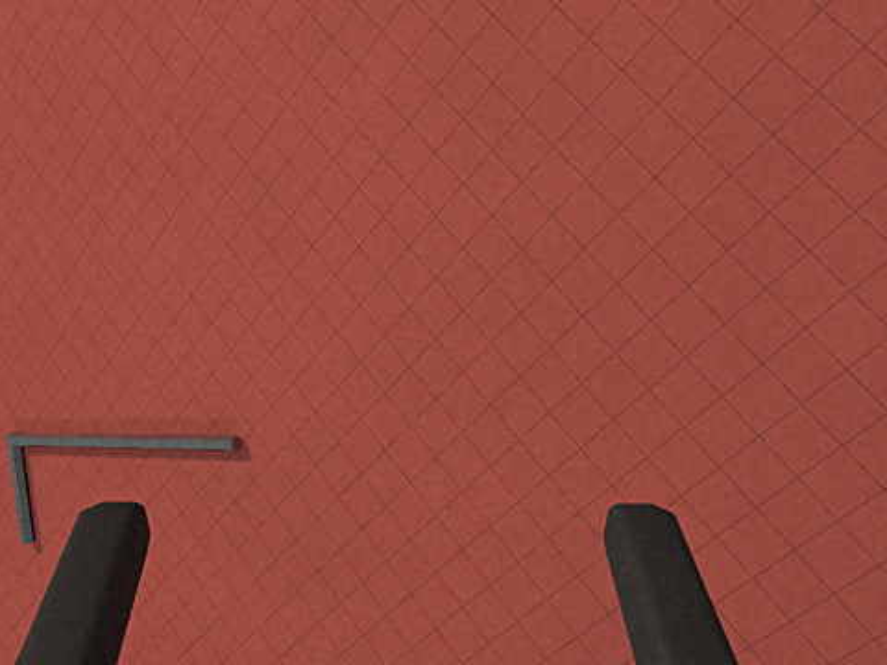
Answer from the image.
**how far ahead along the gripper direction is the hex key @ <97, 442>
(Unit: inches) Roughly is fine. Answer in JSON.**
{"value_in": 4}

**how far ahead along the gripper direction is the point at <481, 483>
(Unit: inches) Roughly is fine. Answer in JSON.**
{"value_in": 2}

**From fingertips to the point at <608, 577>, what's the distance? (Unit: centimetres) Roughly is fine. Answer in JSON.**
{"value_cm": 8}

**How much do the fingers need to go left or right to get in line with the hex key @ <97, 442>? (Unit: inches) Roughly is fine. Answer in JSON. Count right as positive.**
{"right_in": -3}

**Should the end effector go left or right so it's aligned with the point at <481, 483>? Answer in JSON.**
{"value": "right"}

